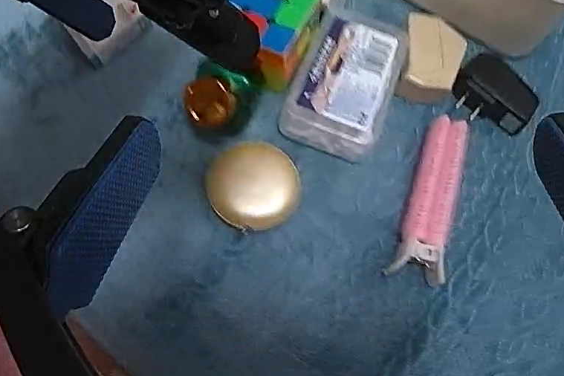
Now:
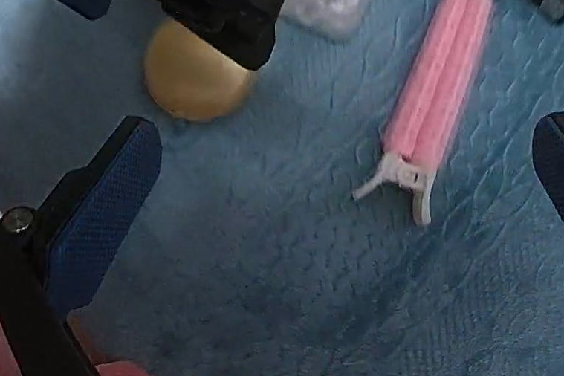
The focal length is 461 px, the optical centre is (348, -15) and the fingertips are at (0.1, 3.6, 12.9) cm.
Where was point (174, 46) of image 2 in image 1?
[231, 173]
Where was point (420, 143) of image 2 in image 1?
[430, 229]
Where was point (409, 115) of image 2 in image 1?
[419, 211]
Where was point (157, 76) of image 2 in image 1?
[219, 197]
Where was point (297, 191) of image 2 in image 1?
[340, 274]
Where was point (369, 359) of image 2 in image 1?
out of view
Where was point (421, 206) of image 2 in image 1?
[438, 272]
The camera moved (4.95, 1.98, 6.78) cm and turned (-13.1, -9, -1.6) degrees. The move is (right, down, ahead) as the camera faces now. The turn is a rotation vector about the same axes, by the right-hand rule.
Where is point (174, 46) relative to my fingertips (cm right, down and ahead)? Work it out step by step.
Match in image 1: (231, 173)
Lens distortion: noticeable, but triangulation still works here
Without the rotation = (231, 173) rotated by (13.1, 9, 1.6) degrees = (307, 53)
Parallax in x = 307 - 174 = 133 px
Pixels from centre = 307 - 348 = -41 px
Depth = (focal length * move right - pixels from centre * move ahead) / parallax = (461 * 4.95 - (-41) * 6.78) / 133 = (2281.95 - (-277.98)) / 133 = 2559.93 / 133 = 19.2 cm
Right of the camera ≈ -7.7 cm
Down from the camera ≈ 2.7 cm
From the fingertips = (right, down, depth) - fingertips = (-7.7, 2.7, 19.2) - (0.1, 3.6, 12.9) = (-7.8, -0.9, 6.3) cm
Between the fingers? no
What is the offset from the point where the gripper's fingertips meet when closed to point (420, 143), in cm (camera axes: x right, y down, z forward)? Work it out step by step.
Match in image 1: (430, 229)
Lens distortion: too large to triangulate
Estimated depth ≈ 17.0 cm
Right of the camera ≈ 2.8 cm
Down from the camera ≈ 6.1 cm
From the fingertips = (right, down, depth) - fingertips = (2.8, 6.1, 17.0) - (0.1, 3.6, 12.9) = (2.7, 2.5, 4.1) cm
Between the fingers? no
